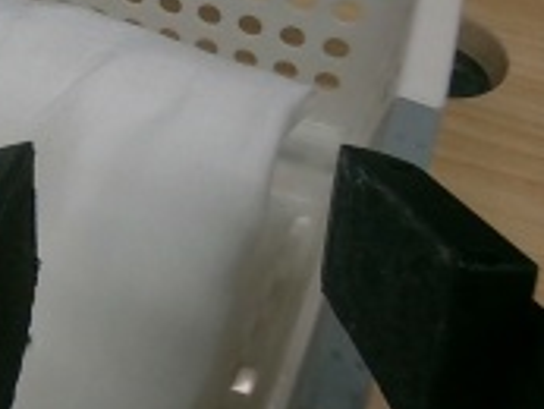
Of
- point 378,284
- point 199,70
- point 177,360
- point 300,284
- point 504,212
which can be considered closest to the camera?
point 378,284

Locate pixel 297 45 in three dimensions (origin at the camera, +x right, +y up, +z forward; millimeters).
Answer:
(8, 54, 237)

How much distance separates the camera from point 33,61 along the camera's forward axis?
175 mm

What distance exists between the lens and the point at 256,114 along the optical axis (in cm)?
17.3

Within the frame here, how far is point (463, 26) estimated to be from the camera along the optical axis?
1.013ft

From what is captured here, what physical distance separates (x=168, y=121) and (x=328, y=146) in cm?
10.0

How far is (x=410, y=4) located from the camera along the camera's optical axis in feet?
0.665

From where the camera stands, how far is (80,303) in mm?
149

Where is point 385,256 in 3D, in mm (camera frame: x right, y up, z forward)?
(13, -6, 89)

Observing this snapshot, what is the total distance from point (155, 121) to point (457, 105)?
14.7cm

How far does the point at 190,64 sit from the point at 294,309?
0.275 ft

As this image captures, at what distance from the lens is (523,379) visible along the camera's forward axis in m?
0.079

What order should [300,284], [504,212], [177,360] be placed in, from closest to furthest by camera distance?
[177,360] → [300,284] → [504,212]

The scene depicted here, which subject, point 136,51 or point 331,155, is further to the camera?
point 331,155

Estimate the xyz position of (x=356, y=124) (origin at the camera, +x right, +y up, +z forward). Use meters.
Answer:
(0.028, 0.028, 0.252)

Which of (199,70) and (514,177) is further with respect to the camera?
(514,177)

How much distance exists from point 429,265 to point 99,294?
0.298 feet

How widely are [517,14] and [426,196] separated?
0.249 meters

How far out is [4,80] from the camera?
17.2 cm

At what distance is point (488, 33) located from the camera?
0.995ft

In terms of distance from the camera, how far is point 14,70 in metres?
0.173

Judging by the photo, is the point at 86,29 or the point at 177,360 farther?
the point at 86,29
